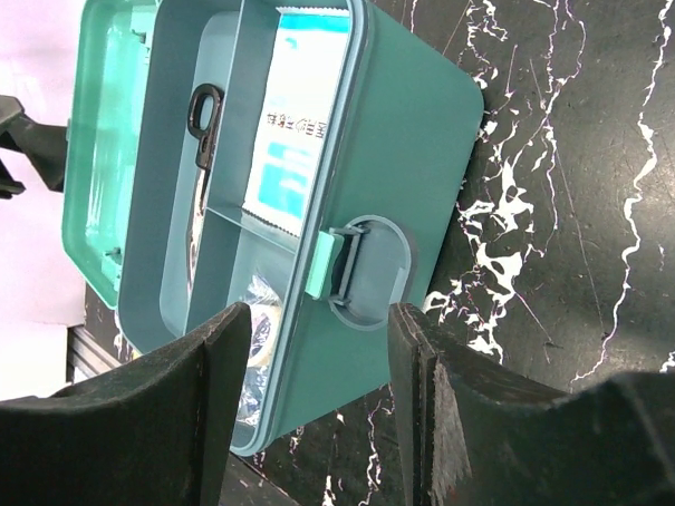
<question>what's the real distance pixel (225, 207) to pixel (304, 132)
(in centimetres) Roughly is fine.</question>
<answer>6 centimeters</answer>
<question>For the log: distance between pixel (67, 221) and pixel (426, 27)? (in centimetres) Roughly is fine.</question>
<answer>34 centimeters</answer>
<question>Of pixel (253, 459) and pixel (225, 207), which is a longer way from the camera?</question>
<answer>Pixel (253, 459)</answer>
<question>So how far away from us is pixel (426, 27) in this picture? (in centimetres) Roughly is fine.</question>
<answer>28 centimeters</answer>
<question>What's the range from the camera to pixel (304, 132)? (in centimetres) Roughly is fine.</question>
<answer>21 centimeters</answer>
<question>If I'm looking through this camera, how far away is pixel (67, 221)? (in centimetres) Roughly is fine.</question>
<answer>40 centimeters</answer>
